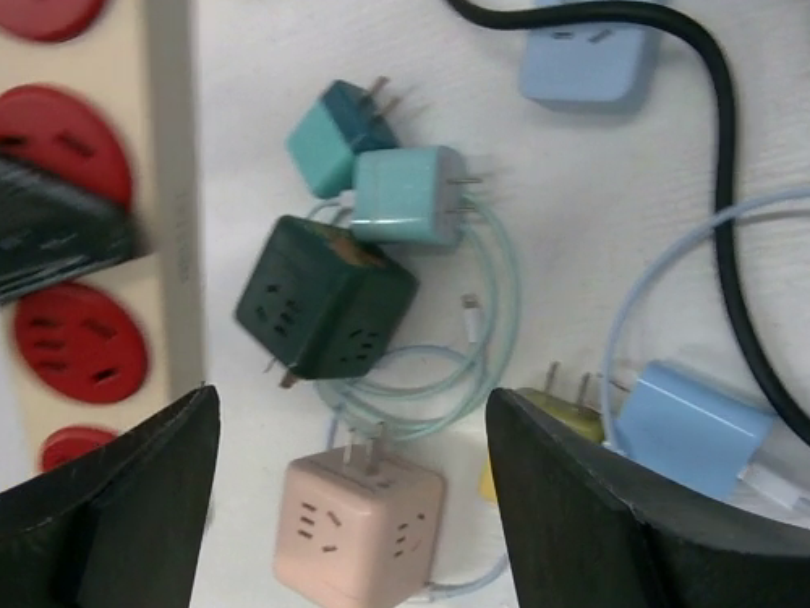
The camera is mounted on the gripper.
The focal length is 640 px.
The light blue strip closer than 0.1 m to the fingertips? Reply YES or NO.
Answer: NO
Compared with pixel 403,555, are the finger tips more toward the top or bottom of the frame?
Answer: Top
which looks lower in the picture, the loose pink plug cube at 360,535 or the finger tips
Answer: The loose pink plug cube at 360,535
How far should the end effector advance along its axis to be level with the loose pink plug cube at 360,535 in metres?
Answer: About 0.019 m
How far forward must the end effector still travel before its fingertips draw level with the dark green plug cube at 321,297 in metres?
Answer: About 0.099 m
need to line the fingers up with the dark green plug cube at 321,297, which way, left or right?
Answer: Left
